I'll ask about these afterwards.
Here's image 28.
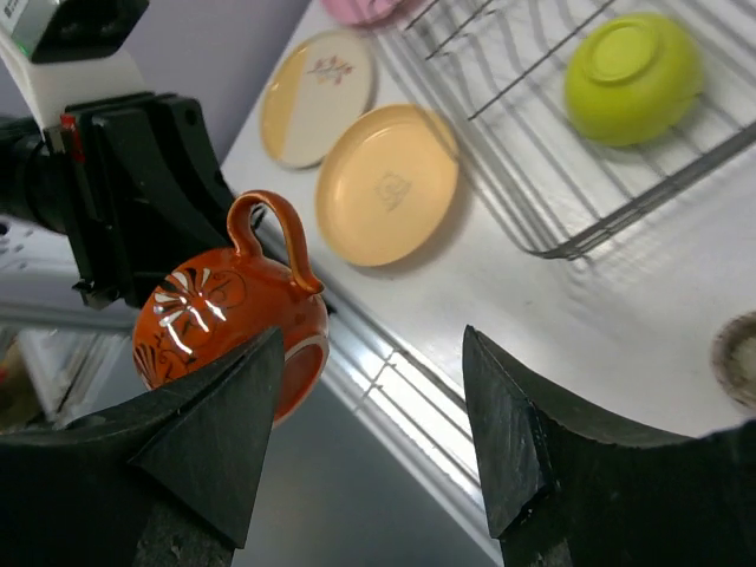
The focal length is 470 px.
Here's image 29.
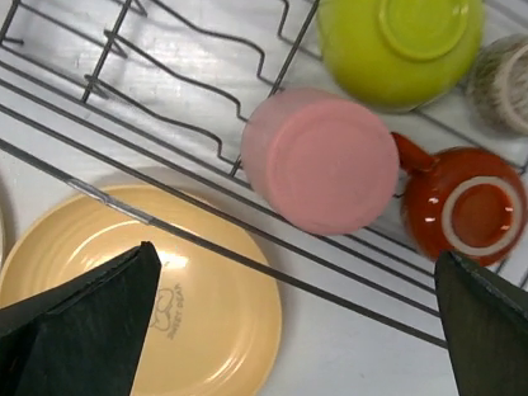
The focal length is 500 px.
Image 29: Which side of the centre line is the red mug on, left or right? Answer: right
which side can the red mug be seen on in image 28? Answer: left
